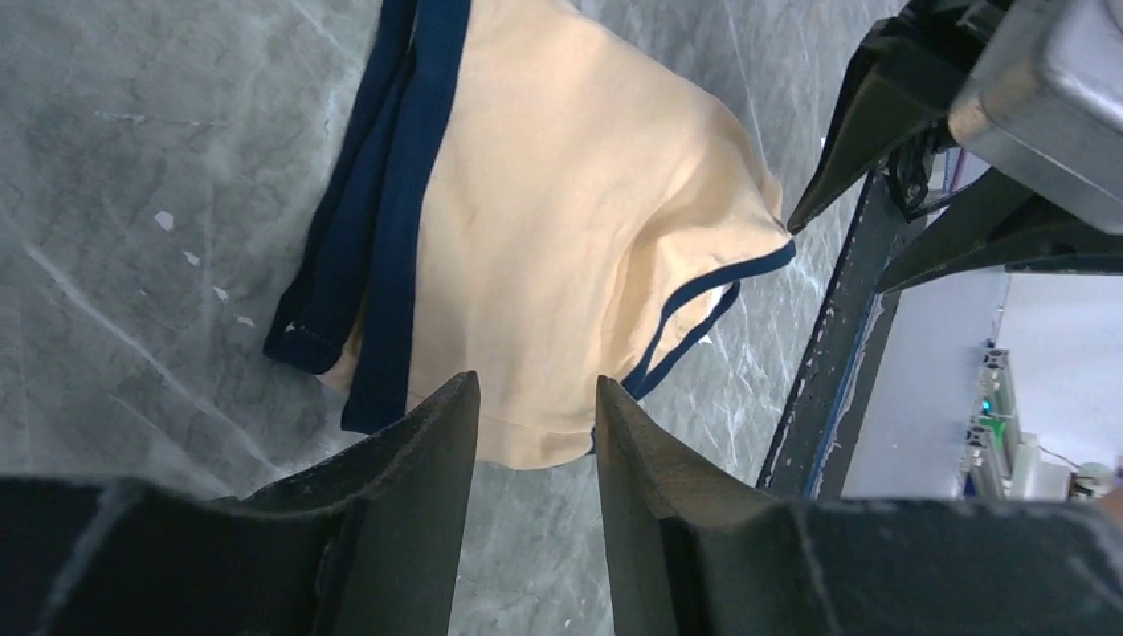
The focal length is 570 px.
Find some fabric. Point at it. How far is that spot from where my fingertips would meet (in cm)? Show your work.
Where the fingertips would meet: at (536, 388), depth ≈ 14.9 cm
Fabric: at (547, 219), depth ≈ 19.7 cm
Ahead = object depth − fingertip depth = 19.7 − 14.9 = 4.8 cm
Right of the fingertips ≈ 0.2 cm
Down from the fingertips ≈ -5.3 cm
Distance = √(ahead² + right² + down²) = √(4.8² + 0.2² + (-5.3)²) = 7.2 cm
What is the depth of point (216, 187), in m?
0.139
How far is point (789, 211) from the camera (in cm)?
34.9
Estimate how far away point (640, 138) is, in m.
0.220
